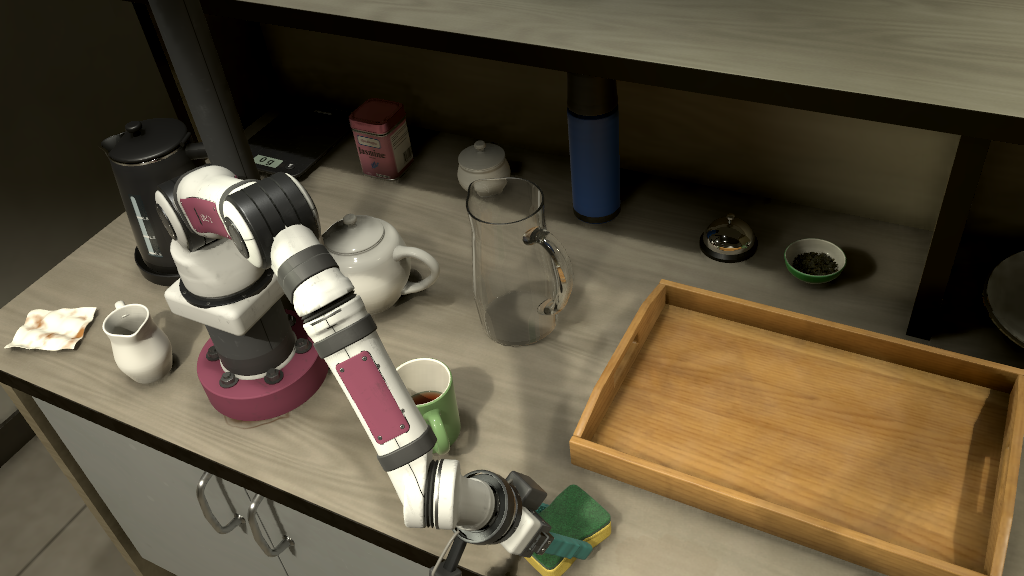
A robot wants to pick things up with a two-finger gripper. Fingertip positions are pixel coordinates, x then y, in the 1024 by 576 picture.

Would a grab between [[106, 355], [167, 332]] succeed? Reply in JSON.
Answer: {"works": true}

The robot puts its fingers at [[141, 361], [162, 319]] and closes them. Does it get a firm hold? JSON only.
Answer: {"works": true}

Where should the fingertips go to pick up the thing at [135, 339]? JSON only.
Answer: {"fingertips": [[108, 358], [168, 332]]}

